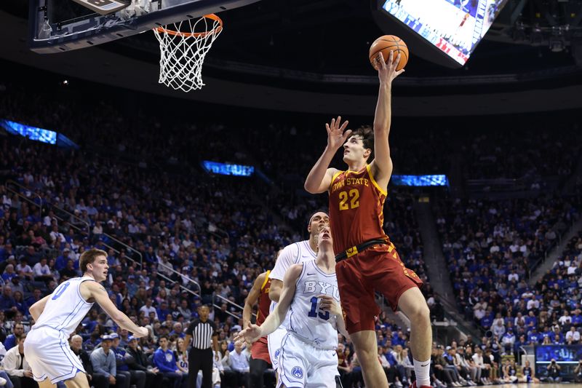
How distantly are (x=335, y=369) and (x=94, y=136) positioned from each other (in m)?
22.7

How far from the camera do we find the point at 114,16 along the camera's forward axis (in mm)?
8750

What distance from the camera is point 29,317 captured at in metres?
14.6

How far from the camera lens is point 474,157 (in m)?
34.1

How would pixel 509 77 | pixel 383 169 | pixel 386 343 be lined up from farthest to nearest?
pixel 509 77 > pixel 386 343 > pixel 383 169

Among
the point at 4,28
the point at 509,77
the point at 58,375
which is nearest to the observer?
the point at 58,375

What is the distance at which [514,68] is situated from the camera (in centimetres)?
3198

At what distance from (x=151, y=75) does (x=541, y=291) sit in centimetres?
1624

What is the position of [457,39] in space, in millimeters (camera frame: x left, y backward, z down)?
(-3299, -14828, -3047)

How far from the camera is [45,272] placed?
16.5m

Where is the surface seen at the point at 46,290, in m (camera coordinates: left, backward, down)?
(5.18, -15.93, 2.05)

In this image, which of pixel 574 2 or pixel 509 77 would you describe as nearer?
pixel 574 2

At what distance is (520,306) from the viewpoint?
80.9ft

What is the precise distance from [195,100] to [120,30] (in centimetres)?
2394

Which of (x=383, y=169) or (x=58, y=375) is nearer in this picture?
(x=383, y=169)

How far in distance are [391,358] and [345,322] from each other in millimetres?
13743

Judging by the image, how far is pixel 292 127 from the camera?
113 feet

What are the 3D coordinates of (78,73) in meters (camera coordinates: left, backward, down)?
(8.05, -28.50, -4.59)

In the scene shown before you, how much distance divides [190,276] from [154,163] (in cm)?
860

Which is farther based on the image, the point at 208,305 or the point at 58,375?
the point at 208,305

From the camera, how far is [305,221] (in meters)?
29.3

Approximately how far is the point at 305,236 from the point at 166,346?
49.2ft

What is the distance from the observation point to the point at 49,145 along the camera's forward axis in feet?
83.0
